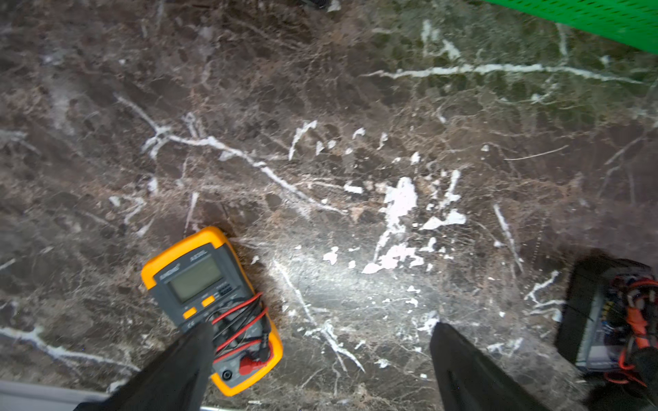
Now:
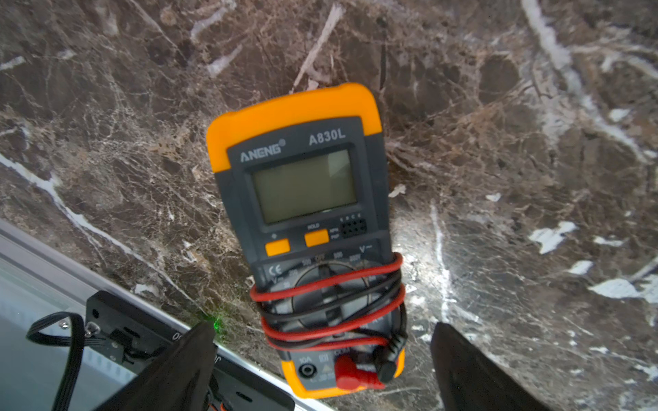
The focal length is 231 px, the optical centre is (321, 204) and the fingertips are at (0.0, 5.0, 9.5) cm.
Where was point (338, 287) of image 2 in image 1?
[226, 320]
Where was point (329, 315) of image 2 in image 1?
[227, 336]
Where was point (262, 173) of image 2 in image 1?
[172, 280]
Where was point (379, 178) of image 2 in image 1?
[228, 263]
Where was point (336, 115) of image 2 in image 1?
[200, 245]
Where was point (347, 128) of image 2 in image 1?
[207, 248]
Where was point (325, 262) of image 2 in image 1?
[216, 310]
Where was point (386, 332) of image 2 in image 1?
[261, 335]
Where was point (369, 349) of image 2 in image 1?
[256, 348]
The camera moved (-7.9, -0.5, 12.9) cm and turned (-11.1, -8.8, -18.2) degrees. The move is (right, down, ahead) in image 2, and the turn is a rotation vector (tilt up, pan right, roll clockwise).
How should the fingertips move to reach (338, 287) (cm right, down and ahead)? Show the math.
Same point in image 1: (226, 320)
Lens distortion: small
Without the rotation = (226, 320) rotated by (11.1, 8.8, 18.2) degrees = (248, 239)
Disparity in x = 248 - 338 = -90 px
Pixels from centre = 248 - 321 = -73 px
Depth = (focal length * move right - pixels from centre * move ahead) / disparity = (231 * (-7.9) - (-73) * 12.9) / (-90) = (-1824.9 - (-941.7)) / (-90) = -883.2 / (-90) = 9.8 cm
Right of the camera ≈ 0.7 cm
Down from the camera ≈ 3.3 cm
Offset = (right, down, depth) - fingertips = (0.7, 3.3, 9.8) - (0.0, 5.0, 9.5) = (0.7, -1.7, 0.3) cm
Would closing now pinch that exact spot? maybe
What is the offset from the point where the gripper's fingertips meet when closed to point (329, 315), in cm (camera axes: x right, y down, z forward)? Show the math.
Same point in image 1: (227, 336)
Lens distortion: small
Without the rotation = (227, 336) rotated by (11.1, 8.8, 18.2) degrees = (246, 252)
Disparity in x = 246 - 329 = -83 px
Pixels from centre = 246 - 321 = -75 px
Depth = (focal length * move right - pixels from centre * move ahead) / disparity = (231 * (-7.9) - (-75) * 12.9) / (-83) = (-1824.9 - (-967.5)) / (-83) = -857.4 / (-83) = 10.3 cm
Right of the camera ≈ 0.3 cm
Down from the camera ≈ 4.6 cm
Offset = (right, down, depth) - fingertips = (0.3, 4.6, 10.3) - (0.0, 5.0, 9.5) = (0.3, -0.4, 0.8) cm
Would closing now pinch that exact spot? maybe
